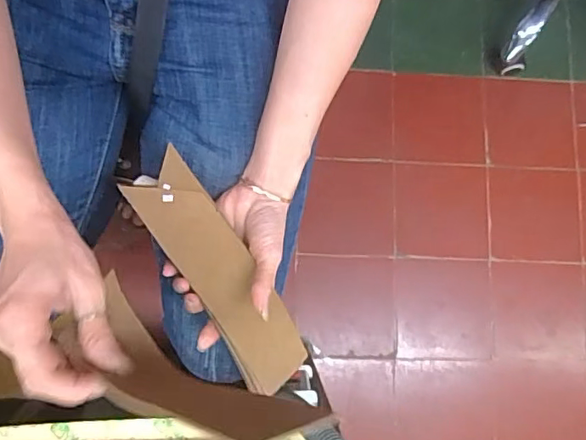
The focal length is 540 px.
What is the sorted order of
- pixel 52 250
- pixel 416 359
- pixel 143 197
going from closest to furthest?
pixel 52 250 → pixel 143 197 → pixel 416 359

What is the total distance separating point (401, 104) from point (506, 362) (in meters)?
0.56

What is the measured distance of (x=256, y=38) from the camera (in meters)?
0.48

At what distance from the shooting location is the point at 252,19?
471 millimetres

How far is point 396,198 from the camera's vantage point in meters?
1.11

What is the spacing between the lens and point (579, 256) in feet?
3.63

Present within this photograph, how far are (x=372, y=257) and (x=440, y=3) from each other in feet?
1.88

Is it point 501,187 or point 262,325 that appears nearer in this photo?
point 262,325

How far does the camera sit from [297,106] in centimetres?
45.7

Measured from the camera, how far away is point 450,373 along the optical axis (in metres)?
1.07

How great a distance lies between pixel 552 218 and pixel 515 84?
0.29m

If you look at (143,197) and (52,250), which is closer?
(52,250)

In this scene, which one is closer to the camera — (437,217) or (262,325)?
(262,325)

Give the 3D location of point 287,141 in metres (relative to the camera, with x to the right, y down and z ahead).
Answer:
(-0.005, -0.068, 0.469)

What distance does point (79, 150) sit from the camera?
51.3 cm

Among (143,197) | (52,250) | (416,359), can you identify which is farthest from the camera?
(416,359)

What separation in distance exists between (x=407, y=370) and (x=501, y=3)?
0.79m

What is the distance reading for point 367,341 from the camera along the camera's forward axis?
106.0 centimetres

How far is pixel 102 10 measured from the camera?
0.46 m

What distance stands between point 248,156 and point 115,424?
0.29 metres

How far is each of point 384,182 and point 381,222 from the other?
8.5 centimetres

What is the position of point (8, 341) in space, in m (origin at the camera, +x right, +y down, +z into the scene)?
(-0.159, 0.068, 0.301)

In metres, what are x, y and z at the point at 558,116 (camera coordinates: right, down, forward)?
(0.568, -0.221, 1.152)
